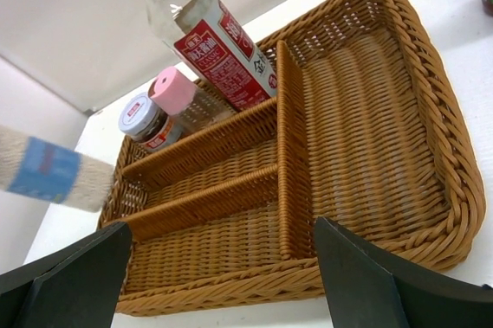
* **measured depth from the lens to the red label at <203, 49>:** 303 millimetres
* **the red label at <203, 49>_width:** 33 millimetres
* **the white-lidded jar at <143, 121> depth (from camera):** 415 millimetres
